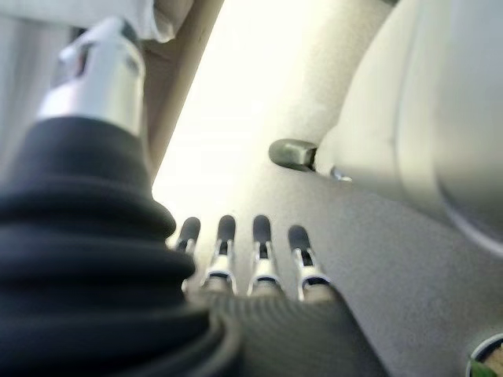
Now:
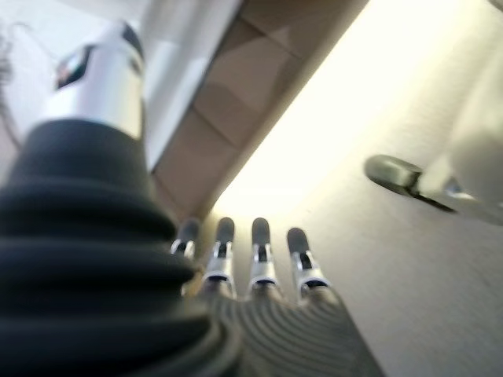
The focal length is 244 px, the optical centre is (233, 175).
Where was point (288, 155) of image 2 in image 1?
[197, 159]
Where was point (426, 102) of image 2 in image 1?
[303, 82]
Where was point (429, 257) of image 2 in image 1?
[342, 220]
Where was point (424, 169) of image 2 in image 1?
[317, 144]
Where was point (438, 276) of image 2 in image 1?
[354, 235]
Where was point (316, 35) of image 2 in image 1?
[181, 27]
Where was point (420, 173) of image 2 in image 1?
[315, 148]
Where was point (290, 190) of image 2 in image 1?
[209, 195]
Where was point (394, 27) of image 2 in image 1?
[258, 16]
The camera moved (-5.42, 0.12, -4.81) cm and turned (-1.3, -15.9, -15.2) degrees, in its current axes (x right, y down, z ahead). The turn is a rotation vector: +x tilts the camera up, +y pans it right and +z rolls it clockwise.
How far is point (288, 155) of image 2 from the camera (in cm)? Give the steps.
In image 1: (197, 159)
Lens distortion: small
Corrected for the turn = (197, 159) rotated by (1.3, 15.9, 15.2) degrees = (271, 154)
Parallax in x = 271 - 288 = -17 px
Pixels from centre = 271 - 233 = 38 px
Depth = (focal length · move right - pixels from centre · move ahead) / parallax = (244 · (-5.42) - 38 · (-4.81)) / (-17) = (-1322.48 - (-182.78)) / (-17) = -1139.7 / (-17) = 67.0 cm
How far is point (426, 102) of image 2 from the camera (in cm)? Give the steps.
In image 1: (303, 82)
Lens distortion: too large to triangulate
Depth ≈ 53.5 cm
